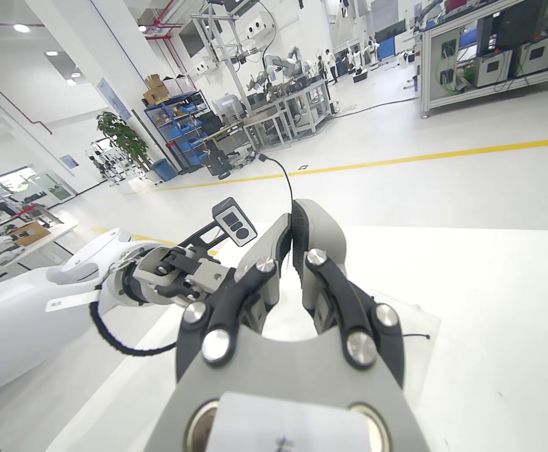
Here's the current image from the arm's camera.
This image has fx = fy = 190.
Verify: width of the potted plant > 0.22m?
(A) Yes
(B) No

A

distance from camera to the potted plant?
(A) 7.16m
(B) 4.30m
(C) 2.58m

B

